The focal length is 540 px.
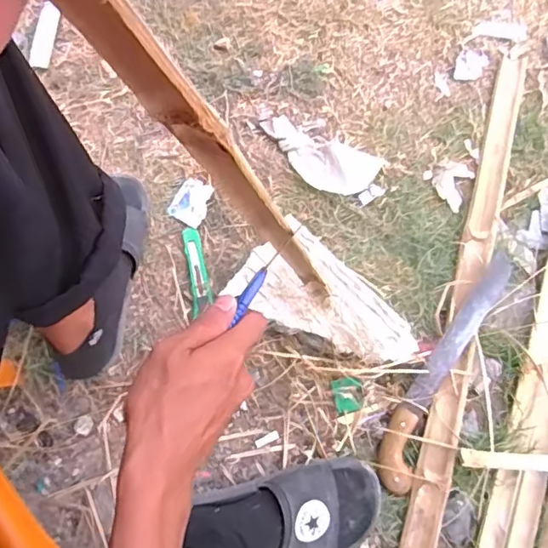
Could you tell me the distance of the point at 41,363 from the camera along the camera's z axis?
25.92 inches

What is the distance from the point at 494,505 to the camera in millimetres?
644

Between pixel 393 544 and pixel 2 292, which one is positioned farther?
pixel 393 544

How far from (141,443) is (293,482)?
32.1cm

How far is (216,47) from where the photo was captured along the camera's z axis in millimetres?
794

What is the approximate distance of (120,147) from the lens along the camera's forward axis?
2.463ft

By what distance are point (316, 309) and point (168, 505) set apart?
1.221 feet

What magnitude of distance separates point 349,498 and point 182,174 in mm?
464

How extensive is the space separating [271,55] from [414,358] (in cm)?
47.4

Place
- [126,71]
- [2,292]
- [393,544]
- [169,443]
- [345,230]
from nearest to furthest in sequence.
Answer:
[126,71] < [169,443] < [2,292] < [393,544] < [345,230]

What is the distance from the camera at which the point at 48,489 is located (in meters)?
0.63

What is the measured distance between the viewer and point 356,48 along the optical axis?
0.81 m

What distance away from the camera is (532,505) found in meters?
0.64

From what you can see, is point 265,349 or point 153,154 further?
point 153,154

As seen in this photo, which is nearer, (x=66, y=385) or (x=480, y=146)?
(x=66, y=385)

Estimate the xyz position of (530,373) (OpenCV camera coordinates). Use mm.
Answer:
(322, 124, 681)

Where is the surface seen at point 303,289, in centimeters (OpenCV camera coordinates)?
(3.5, 1.9, 64.4)

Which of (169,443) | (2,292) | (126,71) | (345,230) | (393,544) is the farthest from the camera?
(345,230)

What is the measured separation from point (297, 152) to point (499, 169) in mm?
286

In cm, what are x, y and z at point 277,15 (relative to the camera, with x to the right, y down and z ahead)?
(0.6, -38.3, 80.5)

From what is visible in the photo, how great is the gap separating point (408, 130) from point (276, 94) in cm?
19.7

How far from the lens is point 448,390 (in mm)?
666

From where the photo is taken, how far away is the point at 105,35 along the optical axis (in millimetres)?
183
